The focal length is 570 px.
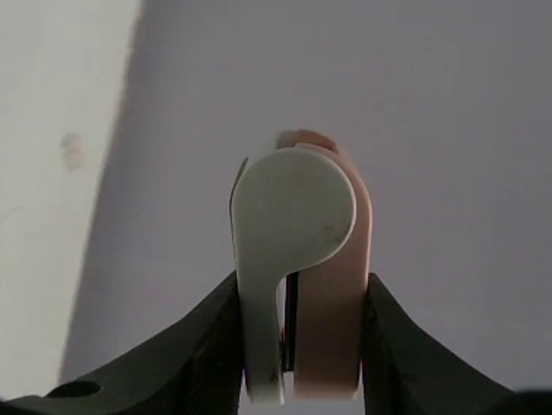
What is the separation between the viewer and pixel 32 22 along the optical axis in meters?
0.339

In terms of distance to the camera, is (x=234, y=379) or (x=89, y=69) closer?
(x=234, y=379)

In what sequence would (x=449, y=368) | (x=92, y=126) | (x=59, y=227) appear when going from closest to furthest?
(x=449, y=368), (x=59, y=227), (x=92, y=126)

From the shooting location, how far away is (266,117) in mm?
488

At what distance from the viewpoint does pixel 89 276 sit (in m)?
0.484

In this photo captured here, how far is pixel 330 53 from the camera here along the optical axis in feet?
1.606

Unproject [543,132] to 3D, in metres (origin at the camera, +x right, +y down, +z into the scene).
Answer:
(0.224, -0.063, 0.460)

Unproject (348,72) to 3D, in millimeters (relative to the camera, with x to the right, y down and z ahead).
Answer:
(62, -115, 485)

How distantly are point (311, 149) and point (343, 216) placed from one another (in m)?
0.015

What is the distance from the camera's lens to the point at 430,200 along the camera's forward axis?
18.19 inches

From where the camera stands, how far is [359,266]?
123mm

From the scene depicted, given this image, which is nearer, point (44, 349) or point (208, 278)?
point (44, 349)

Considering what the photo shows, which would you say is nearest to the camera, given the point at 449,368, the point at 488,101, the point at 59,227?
the point at 449,368

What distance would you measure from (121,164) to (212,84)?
4.02 inches

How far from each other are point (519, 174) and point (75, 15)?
0.352 metres

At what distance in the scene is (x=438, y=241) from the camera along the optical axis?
0.456m

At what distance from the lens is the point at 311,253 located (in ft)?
0.391

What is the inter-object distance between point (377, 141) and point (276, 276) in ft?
1.211

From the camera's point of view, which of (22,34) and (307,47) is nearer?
(22,34)

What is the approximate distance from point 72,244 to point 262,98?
0.628ft

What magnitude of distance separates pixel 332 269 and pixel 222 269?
357mm

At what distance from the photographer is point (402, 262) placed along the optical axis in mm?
457

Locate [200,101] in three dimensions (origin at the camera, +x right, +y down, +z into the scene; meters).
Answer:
(-0.063, -0.090, 0.496)
